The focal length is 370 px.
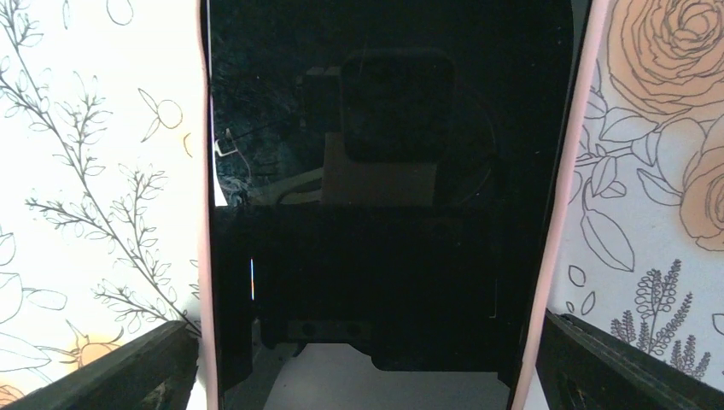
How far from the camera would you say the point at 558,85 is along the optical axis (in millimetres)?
79

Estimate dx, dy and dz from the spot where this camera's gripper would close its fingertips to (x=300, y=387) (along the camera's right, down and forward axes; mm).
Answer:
(-19, 14, 2)

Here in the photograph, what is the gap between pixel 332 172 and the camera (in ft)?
0.28

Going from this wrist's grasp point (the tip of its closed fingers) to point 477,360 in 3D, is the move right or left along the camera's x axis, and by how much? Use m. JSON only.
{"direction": "right", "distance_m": 0.028}

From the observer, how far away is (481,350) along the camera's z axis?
94mm

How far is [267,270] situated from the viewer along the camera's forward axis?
0.09 metres

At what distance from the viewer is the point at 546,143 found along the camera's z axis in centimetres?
8.2

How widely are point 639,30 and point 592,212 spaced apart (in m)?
0.04

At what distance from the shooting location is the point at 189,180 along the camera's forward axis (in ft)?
0.28

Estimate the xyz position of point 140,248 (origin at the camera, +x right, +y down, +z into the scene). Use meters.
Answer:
(-0.055, 0.010, 0.090)

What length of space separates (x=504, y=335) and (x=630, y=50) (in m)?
0.07

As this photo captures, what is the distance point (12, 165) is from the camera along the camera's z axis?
85mm

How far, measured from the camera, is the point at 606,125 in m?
0.08

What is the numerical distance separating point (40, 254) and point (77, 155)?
29 millimetres

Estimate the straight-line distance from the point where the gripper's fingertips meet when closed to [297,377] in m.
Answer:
0.02

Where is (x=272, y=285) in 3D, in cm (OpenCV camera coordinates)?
(-2.2, 1.9, 9.1)

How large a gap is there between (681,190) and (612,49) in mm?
37

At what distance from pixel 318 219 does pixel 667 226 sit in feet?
0.28

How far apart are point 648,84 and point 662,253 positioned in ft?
0.13

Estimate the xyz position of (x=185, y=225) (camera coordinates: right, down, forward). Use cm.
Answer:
(-4.3, 0.4, 8.9)

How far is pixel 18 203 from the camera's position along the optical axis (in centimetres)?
8.8
